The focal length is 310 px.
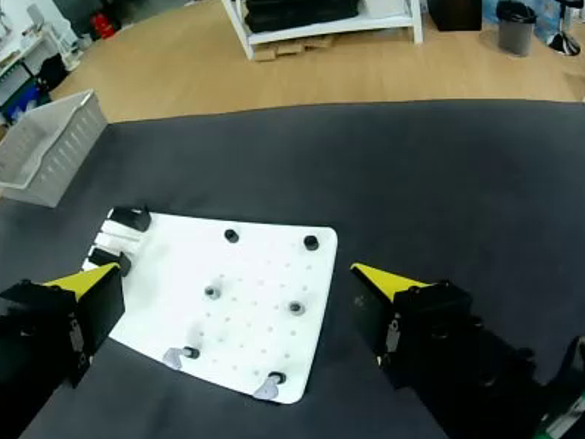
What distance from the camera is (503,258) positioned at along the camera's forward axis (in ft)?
0.761

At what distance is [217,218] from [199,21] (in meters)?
3.091

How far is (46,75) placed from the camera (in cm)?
276.2

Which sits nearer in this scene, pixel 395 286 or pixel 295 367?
pixel 395 286

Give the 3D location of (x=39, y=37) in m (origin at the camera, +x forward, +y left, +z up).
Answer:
(2.655, 3.449, 2.365)

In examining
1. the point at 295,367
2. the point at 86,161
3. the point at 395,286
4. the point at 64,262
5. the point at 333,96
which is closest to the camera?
the point at 395,286

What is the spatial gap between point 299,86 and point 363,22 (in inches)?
22.81

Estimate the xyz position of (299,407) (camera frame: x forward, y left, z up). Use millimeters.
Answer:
(219, -11, -153)

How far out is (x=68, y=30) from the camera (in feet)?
10.325

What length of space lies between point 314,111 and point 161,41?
301.6 cm

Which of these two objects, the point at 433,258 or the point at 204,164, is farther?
the point at 204,164

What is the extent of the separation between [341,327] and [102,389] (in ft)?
0.824

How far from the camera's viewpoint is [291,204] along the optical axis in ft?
1.049

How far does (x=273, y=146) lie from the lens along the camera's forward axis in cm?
36.8

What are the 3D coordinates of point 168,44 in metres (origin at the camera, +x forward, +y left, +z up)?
(2.445, 1.152, 1.635)

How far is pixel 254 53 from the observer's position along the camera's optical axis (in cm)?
187.8

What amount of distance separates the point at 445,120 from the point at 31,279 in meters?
0.616

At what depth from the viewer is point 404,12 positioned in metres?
1.461

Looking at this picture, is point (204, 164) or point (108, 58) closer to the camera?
point (204, 164)

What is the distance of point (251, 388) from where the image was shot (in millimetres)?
230

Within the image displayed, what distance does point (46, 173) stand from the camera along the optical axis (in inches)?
15.71

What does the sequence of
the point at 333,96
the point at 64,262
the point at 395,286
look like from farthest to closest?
the point at 333,96 → the point at 64,262 → the point at 395,286

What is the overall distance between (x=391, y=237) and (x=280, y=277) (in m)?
0.104
